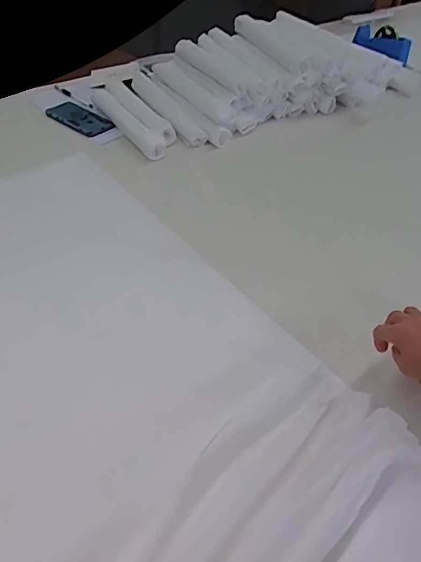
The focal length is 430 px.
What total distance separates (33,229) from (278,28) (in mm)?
729

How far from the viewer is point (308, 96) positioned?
39.67 inches

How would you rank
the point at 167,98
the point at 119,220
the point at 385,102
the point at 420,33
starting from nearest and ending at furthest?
1. the point at 119,220
2. the point at 167,98
3. the point at 385,102
4. the point at 420,33

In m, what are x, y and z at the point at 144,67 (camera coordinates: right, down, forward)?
(-0.168, -0.539, 1.078)

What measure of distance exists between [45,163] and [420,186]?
1050 mm

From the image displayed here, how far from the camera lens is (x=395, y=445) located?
1.524 ft

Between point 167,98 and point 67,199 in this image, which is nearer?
point 67,199

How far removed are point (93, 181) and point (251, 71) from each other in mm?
439

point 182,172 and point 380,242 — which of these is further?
point 380,242

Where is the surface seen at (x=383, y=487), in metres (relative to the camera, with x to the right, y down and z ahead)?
(0.180, 0.215, 0.443)

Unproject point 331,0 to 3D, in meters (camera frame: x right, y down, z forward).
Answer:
(0.416, -0.963, 1.461)

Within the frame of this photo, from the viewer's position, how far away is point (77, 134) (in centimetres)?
90.0

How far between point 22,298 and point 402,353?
23.36 inches

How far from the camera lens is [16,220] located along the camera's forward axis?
757mm

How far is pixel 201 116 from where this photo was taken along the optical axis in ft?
3.03

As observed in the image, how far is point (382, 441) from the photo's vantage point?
46.8 cm

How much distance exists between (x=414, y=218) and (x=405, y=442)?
101.7 cm

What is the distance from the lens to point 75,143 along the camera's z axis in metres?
0.88

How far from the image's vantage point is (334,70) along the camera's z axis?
962 mm

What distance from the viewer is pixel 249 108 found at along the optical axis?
3.183 ft

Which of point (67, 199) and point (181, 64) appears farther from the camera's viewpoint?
point (181, 64)

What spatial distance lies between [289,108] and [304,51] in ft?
0.40

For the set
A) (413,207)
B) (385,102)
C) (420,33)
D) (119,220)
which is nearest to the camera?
(119,220)
